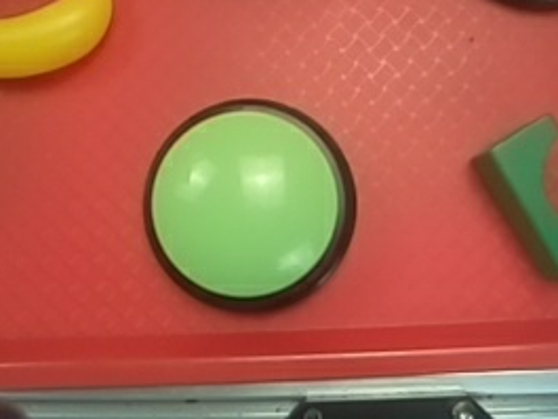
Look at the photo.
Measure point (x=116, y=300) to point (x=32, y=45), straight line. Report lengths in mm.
101 mm

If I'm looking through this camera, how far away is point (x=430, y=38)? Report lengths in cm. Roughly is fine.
27 cm

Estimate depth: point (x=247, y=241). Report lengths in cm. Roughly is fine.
24 cm

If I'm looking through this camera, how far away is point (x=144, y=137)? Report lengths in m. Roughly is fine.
0.27 m

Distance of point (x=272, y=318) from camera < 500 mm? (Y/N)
Y

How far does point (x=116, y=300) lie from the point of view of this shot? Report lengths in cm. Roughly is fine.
27 cm

